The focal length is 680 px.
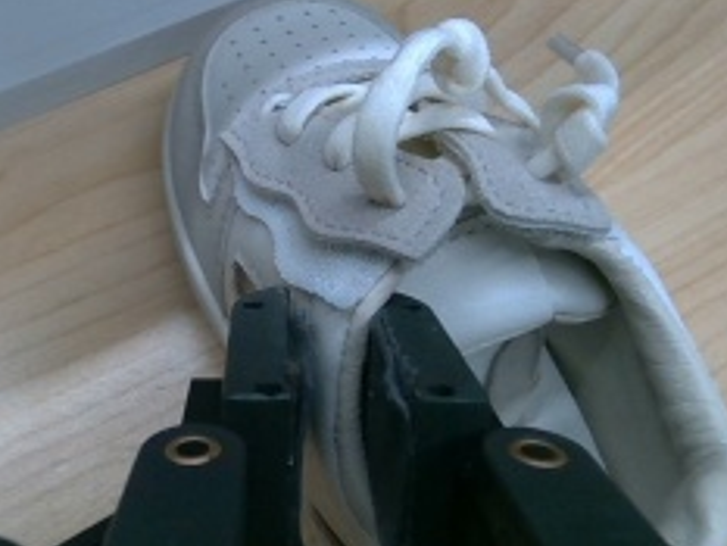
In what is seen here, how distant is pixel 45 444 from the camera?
139 mm

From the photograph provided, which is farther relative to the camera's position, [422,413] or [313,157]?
[313,157]

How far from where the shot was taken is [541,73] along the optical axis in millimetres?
222

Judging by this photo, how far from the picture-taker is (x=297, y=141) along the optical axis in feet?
0.38

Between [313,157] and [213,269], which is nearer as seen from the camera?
[313,157]

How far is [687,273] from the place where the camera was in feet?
0.64

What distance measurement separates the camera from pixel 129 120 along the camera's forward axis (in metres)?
0.18

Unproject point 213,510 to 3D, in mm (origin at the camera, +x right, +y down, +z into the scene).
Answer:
(-14, 22, 60)

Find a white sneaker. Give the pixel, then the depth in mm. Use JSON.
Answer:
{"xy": [469, 291], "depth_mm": 102}

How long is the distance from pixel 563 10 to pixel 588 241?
0.16 metres

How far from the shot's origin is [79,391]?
0.15 m

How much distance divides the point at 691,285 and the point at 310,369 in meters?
0.14

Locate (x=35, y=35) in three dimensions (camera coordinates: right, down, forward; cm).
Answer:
(-9.2, -6.7, 18.1)

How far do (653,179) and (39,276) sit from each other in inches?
6.76

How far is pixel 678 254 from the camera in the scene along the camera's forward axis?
199 mm

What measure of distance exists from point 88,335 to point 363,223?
8.8 cm

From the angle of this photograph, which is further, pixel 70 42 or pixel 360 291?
pixel 70 42

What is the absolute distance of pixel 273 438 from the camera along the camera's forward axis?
75 millimetres
